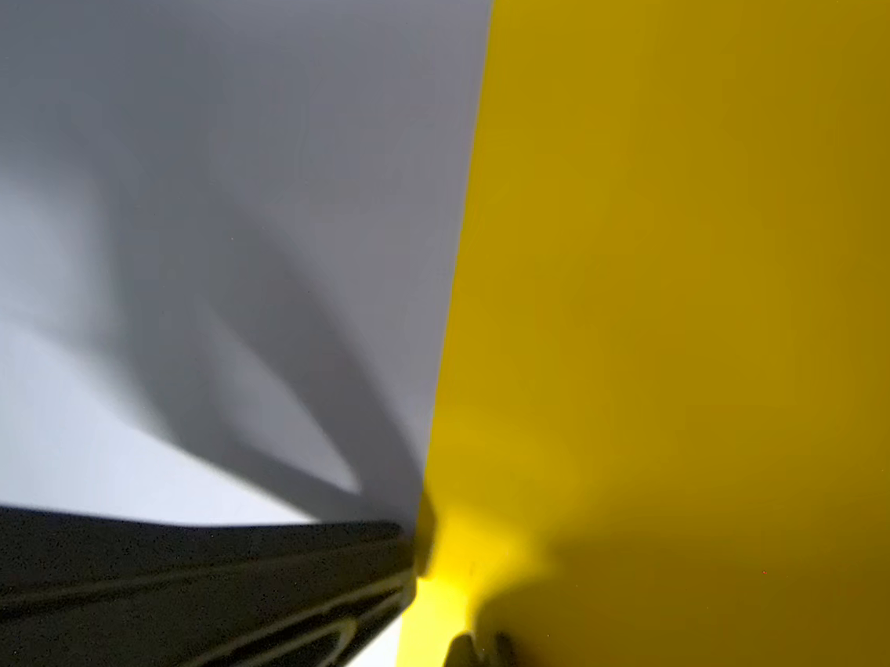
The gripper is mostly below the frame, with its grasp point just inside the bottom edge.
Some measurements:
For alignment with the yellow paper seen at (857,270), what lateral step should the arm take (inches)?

Around 1.4 in to the right.

